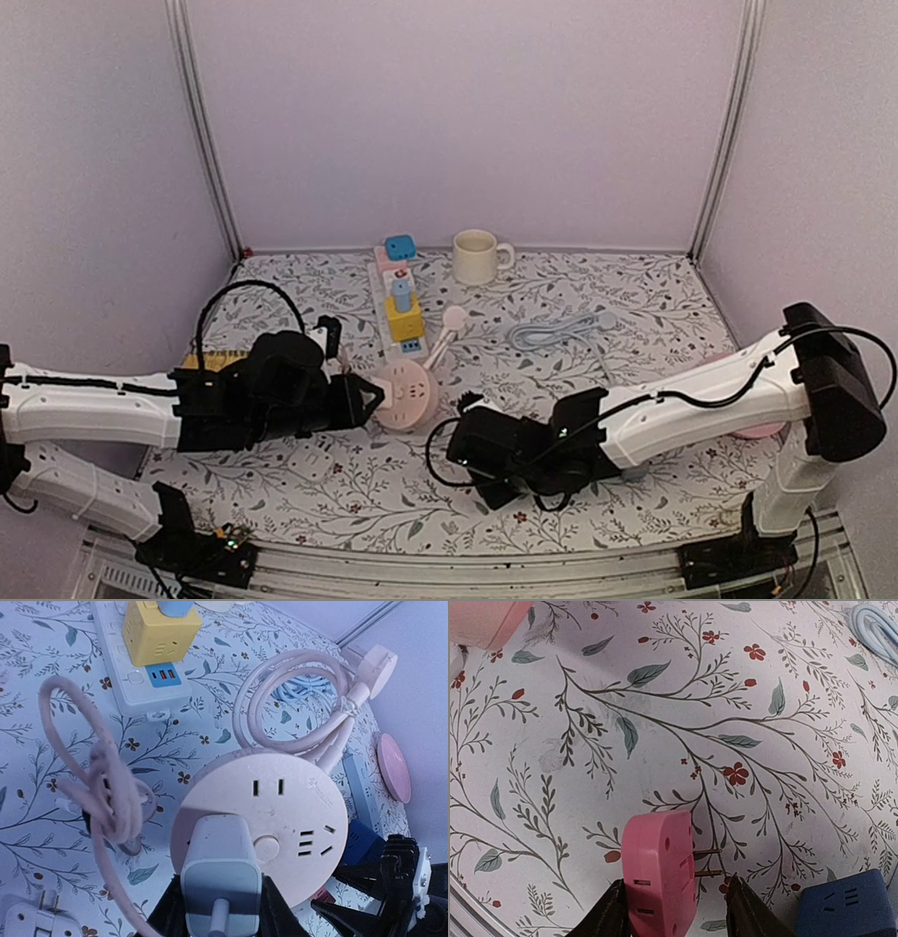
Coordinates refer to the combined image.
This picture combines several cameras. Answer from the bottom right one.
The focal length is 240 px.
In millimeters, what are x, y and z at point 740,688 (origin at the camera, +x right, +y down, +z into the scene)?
(45, -55, 155)

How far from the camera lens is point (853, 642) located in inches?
6.88

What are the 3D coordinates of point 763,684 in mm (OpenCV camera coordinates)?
(63, -60, 157)

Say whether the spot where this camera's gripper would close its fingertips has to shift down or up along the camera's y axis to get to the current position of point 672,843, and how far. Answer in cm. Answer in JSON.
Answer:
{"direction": "up", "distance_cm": 2.1}

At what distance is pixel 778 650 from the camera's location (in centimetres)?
16.3

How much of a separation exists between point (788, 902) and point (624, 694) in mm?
181

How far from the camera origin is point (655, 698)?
14.9cm

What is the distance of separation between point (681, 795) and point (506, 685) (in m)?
0.15

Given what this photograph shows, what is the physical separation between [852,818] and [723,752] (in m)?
0.12

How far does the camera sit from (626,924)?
3.23 inches

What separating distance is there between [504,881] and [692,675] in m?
0.19

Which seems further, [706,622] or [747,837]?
[706,622]

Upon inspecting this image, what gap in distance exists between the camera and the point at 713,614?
0.16 meters

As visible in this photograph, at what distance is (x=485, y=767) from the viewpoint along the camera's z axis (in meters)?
0.13

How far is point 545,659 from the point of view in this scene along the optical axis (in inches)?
5.84

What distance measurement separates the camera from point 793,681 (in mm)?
160

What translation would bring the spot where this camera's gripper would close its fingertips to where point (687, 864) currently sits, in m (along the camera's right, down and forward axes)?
(0.005, -0.005, 0.017)

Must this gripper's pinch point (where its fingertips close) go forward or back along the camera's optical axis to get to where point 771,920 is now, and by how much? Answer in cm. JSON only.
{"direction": "back", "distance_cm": 3.6}

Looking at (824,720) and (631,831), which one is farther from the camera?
(824,720)

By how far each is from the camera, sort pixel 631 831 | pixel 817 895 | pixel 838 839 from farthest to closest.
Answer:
1. pixel 838 839
2. pixel 817 895
3. pixel 631 831

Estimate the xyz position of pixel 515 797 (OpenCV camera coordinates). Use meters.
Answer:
(-0.106, 0.020, 0.133)

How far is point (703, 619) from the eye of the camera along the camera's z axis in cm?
16.2

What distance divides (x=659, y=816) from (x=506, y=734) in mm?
129

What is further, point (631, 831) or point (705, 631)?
point (705, 631)

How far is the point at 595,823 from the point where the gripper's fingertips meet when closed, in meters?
0.07

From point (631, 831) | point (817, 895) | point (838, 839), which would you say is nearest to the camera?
point (631, 831)

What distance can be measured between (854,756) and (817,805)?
0.191ft
